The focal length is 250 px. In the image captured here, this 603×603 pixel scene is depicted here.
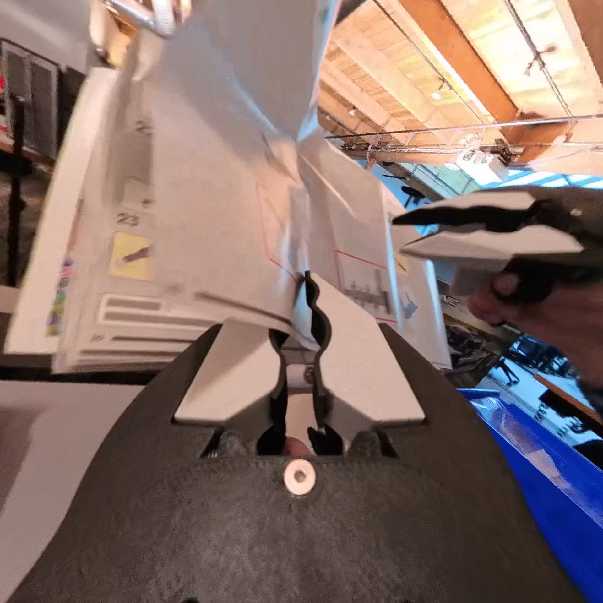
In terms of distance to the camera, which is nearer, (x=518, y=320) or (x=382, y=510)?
(x=382, y=510)

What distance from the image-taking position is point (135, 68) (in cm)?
14.4

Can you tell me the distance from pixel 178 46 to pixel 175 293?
9.3cm

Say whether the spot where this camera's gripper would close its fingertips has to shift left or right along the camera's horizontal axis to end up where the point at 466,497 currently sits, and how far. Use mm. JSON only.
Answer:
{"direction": "right", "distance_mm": 32}

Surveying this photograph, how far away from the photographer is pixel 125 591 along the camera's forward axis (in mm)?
37

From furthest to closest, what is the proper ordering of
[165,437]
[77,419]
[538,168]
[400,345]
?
[538,168] → [77,419] → [400,345] → [165,437]

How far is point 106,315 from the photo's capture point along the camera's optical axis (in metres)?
0.122

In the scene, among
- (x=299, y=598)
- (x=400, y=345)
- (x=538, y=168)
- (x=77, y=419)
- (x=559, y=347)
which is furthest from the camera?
(x=538, y=168)

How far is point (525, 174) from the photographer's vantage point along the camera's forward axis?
471.5 cm

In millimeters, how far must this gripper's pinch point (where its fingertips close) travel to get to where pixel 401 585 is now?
129

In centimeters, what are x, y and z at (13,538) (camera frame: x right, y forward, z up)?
(-19.7, 17.3, -16.2)

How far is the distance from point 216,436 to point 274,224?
8.3cm

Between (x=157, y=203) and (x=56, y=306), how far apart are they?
0.092 meters

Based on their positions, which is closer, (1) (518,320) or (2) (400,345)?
(2) (400,345)

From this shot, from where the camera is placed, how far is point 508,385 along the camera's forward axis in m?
3.402

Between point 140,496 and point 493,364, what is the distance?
2.533 ft

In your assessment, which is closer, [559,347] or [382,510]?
[382,510]

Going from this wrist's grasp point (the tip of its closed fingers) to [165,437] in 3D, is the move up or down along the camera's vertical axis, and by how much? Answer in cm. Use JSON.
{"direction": "down", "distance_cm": 4.7}

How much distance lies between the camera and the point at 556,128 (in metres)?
3.586

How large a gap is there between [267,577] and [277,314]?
0.069m

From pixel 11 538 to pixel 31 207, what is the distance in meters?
3.253

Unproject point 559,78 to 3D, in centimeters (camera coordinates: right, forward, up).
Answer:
(297.5, 291.4, 257.3)

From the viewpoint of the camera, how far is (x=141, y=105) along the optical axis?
0.142 m

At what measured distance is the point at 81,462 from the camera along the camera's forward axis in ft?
0.735

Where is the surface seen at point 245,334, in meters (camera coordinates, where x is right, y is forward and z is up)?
(-0.020, 0.090, -0.012)

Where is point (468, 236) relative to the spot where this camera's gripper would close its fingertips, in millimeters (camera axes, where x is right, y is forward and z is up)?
(109, 14, 27)

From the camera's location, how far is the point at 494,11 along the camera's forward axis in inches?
100.17
